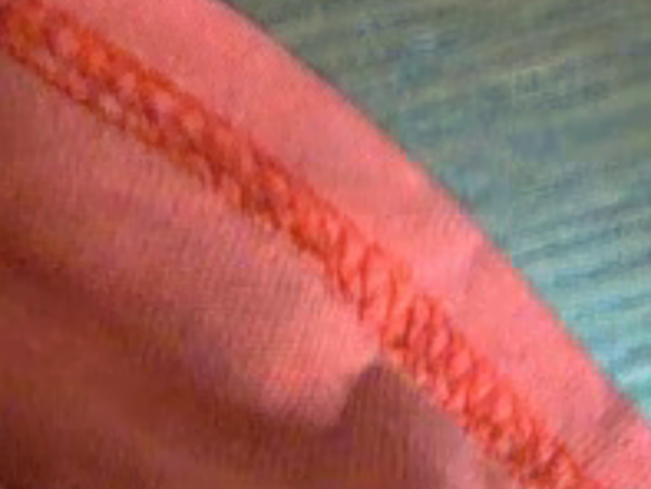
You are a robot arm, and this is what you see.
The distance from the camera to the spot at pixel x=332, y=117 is 3.5 in.
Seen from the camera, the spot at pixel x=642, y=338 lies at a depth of 4.1 in.
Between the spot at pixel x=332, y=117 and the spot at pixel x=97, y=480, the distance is 1.4 in.
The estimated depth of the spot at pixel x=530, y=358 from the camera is 3.9 in.
